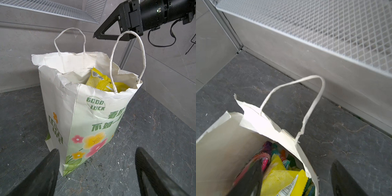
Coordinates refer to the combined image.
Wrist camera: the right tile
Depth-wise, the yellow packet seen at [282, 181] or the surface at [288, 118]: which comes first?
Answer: Pretty sure it's the yellow packet seen at [282, 181].
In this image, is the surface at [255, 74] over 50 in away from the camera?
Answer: nope
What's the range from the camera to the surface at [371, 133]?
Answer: Around 13.5 in.
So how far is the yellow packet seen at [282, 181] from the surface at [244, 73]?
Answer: The distance is about 19.5 in.
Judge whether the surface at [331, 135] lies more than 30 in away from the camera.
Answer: nope
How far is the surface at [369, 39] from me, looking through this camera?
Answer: About 4.9 in from the camera.
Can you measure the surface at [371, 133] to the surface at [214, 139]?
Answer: About 15.8 in, straight-line.
